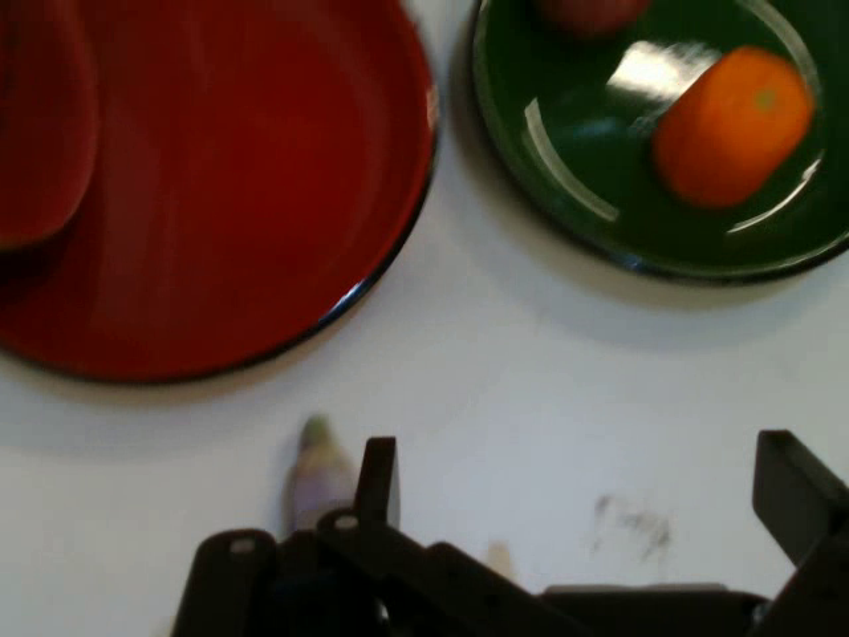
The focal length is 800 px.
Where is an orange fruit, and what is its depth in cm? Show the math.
Location: (728, 125)
Opposite edges: (689, 89), (776, 168)
Apparent span = √((776 - 689)² + (168 - 89)²) = 118 px
Physical span ≈ 5.6 cm
Distance from the camera = focal length × physical span / apparent span = 800 × 5.6 / 118 = 38.0 cm
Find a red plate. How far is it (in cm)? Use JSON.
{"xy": [238, 198], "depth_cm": 38.7}
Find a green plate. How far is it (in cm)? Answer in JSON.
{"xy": [556, 147], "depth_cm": 40.8}
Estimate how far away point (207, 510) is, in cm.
34.7
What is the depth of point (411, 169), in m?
0.37
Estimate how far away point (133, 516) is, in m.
0.34
